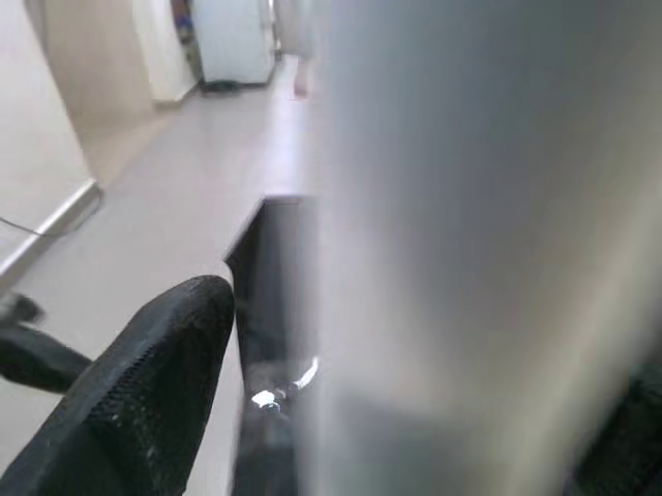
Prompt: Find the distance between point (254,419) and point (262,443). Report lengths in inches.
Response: Around 0.7 in, point to point.

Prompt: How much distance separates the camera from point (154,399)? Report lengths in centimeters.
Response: I'd say 6.4 cm.

